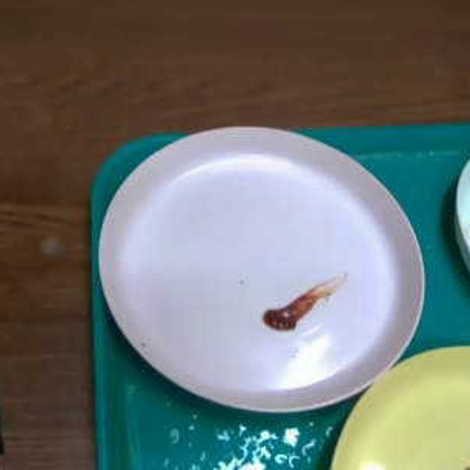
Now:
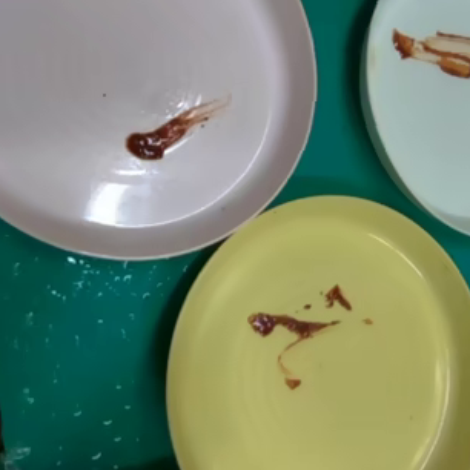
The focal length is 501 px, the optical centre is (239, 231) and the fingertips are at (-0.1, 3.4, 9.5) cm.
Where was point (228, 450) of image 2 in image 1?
out of view
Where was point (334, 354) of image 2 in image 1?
out of view
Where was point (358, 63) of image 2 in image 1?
[455, 239]
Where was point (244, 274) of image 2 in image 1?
[391, 431]
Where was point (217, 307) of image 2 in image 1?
[369, 468]
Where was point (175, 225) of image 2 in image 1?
[314, 384]
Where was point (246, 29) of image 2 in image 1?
[351, 223]
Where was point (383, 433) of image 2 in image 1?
out of view
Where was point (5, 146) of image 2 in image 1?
[167, 325]
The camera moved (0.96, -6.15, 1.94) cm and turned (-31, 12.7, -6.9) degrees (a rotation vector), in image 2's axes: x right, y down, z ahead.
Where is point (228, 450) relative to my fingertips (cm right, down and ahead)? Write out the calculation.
Same point in image 1: out of view, so can't triangulate
Estimated depth ≈ 24.5 cm
Right of the camera = (x − centre x) × depth / focal length = (228 − 239) × 24.5 / 501 = -0.5 cm
Down from the camera = (y − centre y) × depth / focal length = (450 − 231) × 24.5 / 501 = 10.7 cm
From the fingertips = (right, down, depth) − fingertips = (-0.5, 10.7, 24.5) − (-0.1, 3.4, 9.5) = (-0.4, 7.3, 15.0) cm
Between the fingers? no
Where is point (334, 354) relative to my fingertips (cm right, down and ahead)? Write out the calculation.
Same point in image 1: out of view, so can't triangulate
Estimated depth ≈ 27.3 cm
Right of the camera = (x − centre x) × depth / focal length = (334 − 239) × 27.3 / 501 = 5.2 cm
Down from the camera = (y − centre y) × depth / focal length = (354 − 231) × 27.3 / 501 = 6.7 cm
From the fingertips = (right, down, depth) − fingertips = (5.2, 6.7, 27.3) − (-0.1, 3.4, 9.5) = (5.3, 3.3, 17.8) cm
Between the fingers? no
